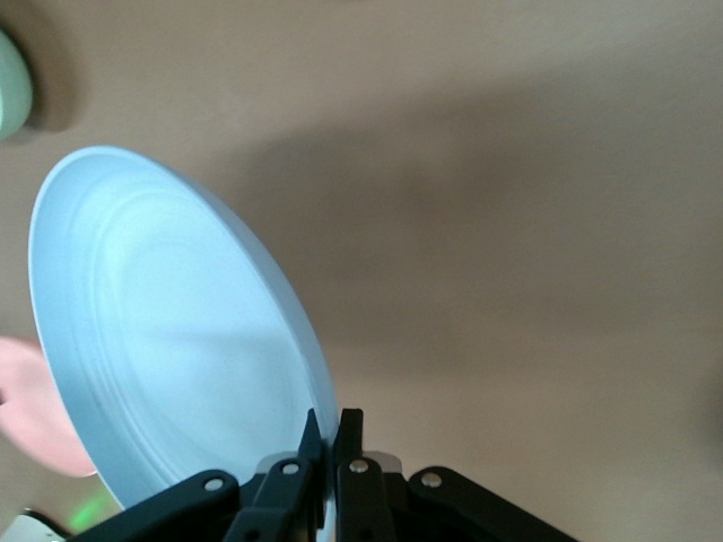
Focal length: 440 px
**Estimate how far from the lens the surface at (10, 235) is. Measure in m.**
Approximately 0.579 m

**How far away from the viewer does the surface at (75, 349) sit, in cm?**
Approximately 20.1 cm

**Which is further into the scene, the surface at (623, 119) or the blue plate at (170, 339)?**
The surface at (623, 119)

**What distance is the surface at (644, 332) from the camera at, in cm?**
Approximately 35.7 cm

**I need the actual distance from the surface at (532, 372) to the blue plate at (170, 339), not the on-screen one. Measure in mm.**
Approximately 331 mm

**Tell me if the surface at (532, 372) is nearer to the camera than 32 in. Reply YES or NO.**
YES

